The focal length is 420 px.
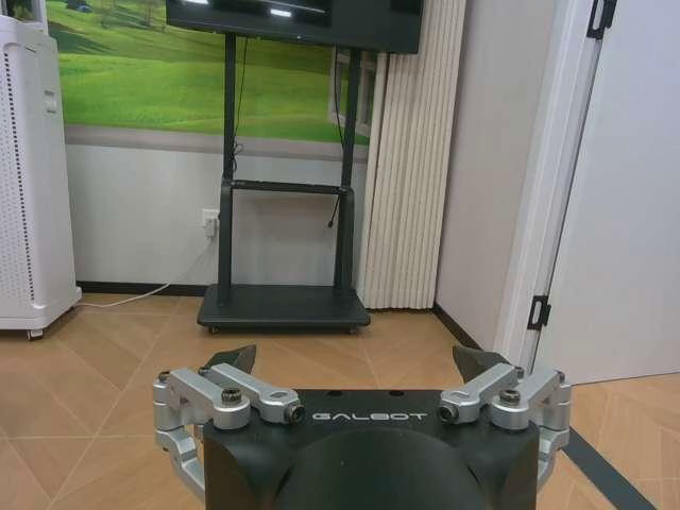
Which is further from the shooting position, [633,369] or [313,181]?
[313,181]

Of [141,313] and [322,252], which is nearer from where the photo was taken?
[141,313]

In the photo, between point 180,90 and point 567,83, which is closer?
point 567,83

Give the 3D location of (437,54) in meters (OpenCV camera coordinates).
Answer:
(0.428, -0.859, 1.747)

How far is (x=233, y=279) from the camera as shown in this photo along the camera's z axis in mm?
2036

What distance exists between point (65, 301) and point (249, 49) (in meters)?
1.274

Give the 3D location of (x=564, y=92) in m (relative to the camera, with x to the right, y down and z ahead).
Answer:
(0.676, -0.489, 1.222)

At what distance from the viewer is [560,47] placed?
119.7cm

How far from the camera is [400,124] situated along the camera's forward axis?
1.805 metres

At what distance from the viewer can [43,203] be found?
4.626 feet

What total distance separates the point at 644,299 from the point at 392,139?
113.1 centimetres

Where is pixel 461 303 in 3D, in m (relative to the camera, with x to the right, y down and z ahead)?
(0.543, 0.195, 1.797)

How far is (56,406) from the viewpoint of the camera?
45.49 inches

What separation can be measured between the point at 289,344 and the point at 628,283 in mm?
1235

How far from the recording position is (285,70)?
1.813m

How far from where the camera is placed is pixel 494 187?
155.7 cm

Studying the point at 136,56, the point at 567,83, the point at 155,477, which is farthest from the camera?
the point at 136,56

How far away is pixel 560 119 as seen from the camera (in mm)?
1241

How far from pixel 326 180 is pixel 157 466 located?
1369 mm

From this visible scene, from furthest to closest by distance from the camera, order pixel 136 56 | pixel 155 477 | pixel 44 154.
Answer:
pixel 136 56
pixel 44 154
pixel 155 477

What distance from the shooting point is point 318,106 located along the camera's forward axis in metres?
1.872

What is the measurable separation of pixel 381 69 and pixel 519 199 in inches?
32.13

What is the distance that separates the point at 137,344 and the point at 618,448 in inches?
62.63
